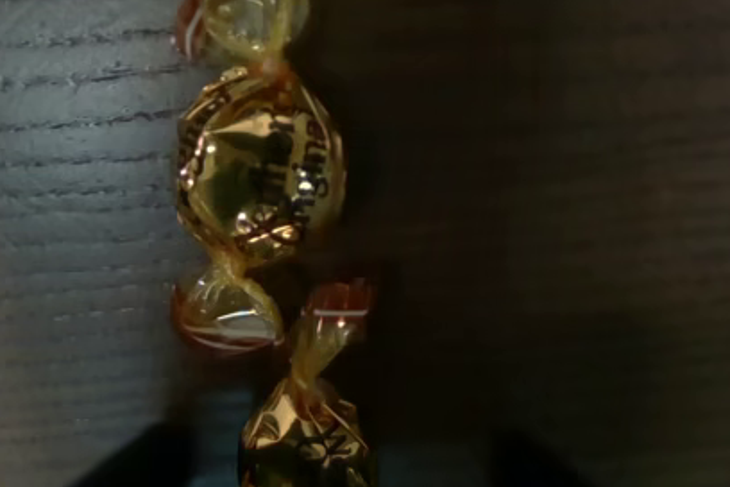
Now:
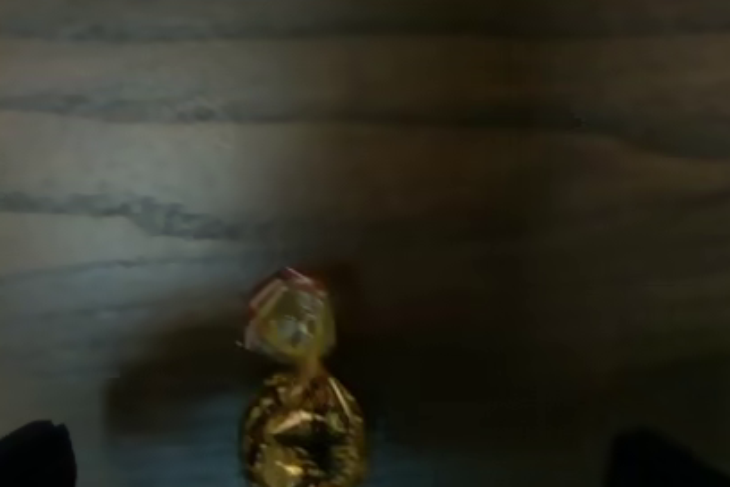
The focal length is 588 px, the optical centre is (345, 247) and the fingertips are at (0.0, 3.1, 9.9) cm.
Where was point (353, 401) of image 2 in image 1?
[326, 116]
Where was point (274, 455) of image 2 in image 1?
[218, 168]
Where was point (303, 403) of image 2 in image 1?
[260, 102]
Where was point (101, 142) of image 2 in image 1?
out of view
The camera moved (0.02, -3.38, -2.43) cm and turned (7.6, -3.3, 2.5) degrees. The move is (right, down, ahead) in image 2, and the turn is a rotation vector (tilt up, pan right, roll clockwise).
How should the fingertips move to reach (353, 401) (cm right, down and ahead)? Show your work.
Same point in image 1: (326, 116)
Lens distortion: small
Without the rotation = (326, 116) rotated by (-7.6, 3.3, -2.5) degrees = (356, 196)
Parallax in y = 196 - 401 = -205 px
Pixels from centre = 196 - 247 = -51 px
Depth = (focal length · move down - pixels from centre · move ahead) / parallax = (588 · (-3.38) - (-51) · (-2.43)) / (-205) = (-1987.44 - 123.93) / (-205) = -2111.37 / (-205) = 10.3 cm
Right of the camera = (x - centre x) · depth / focal length = (353 - 345) · 10.3 / 588 = 0.1 cm
Down from the camera = (y - centre y) · depth / focal length = (401 - 247) · 10.3 / 588 = 2.7 cm
From the fingertips = (right, down, depth) - fingertips = (0.1, 2.7, 10.3) - (0.0, 3.1, 9.9) = (0.1, -0.4, 0.4) cm
Between the fingers? yes
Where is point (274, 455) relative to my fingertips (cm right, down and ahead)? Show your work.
Same point in image 1: (218, 168)
Lens distortion: small
Without the rotation = (218, 168) rotated by (-7.6, 3.3, -2.5) degrees = (252, 252)
Parallax in y = 252 - 455 = -203 px
Pixels from centre = 252 - 247 = 5 px
Depth = (focal length · move down - pixels from centre · move ahead) / parallax = (588 · (-3.38) - 5 · (-2.43)) / (-203) = (-1987.44 - (-12.15)) / (-203) = -1975.29 / (-203) = 9.7 cm
Right of the camera = (x - centre x) · depth / focal length = (274 - 345) · 9.7 / 588 = -1.2 cm
Down from the camera = (y - centre y) · depth / focal length = (455 - 247) · 9.7 / 588 = 3.4 cm
From the fingertips = (right, down, depth) - fingertips = (-1.2, 3.4, 9.7) - (0.0, 3.1, 9.9) = (-1.2, 0.3, -0.2) cm
Between the fingers? yes
